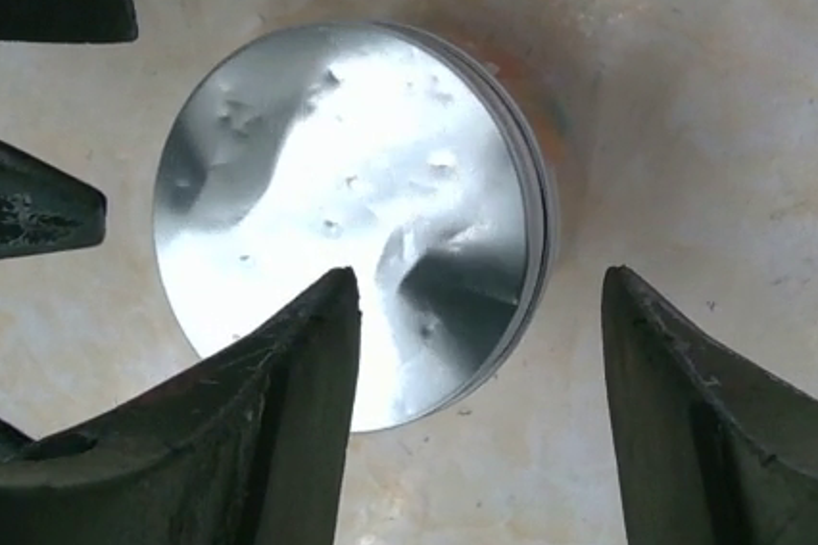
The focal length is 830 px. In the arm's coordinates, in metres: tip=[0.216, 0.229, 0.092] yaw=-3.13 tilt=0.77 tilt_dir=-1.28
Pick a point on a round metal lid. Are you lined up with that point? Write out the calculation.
Round metal lid: pixel (348, 154)
Going straight down, the gripper lands at: (492, 273)
Gap right in the picture ~ -0.030 m
Gap up in the picture ~ 0.021 m
Picture right, in the arm's axes = (cos(yaw), sin(yaw)) = (cos(-3.13), sin(-3.13)) = (-1.000, -0.012)
Picture up, in the arm's axes = (-sin(yaw), cos(yaw)) = (0.012, -1.000)
Move = gap right * picture right + gap up * picture up = -0.030 * (-1.000, -0.012) + 0.021 * (0.012, -1.000) = (0.030, -0.021) m
Goal = tip + move = (0.216, 0.229) + (0.030, -0.021) = (0.246, 0.208) m
Length of the move = sqrt(0.030**2 + (-0.021)**2) = 0.037 m
Lined up (within 0.02 m)? 0.037 >= 0.02, so no
